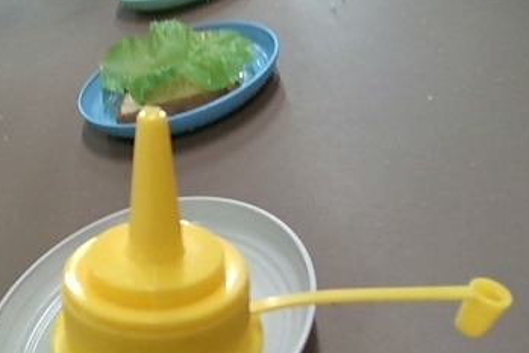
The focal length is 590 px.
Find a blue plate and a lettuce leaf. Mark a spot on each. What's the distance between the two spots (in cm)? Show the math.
Blue plate: pixel (99, 105), depth ≈ 57.2 cm
Lettuce leaf: pixel (143, 64), depth ≈ 55.5 cm
Gap in the image plane ≈ 5.6 cm
Depth gap = 57.2 - 55.5 = 1.7 cm
Total distance = sqrt(gap in the image plane^2 + depth gap^2) = sqrt(5.6^2 + 1.7^2) = 5.9 cm
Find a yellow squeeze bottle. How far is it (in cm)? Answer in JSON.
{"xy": [156, 341], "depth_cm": 10.6}
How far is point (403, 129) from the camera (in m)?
0.426
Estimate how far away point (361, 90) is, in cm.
48.3
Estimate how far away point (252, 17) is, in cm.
66.9
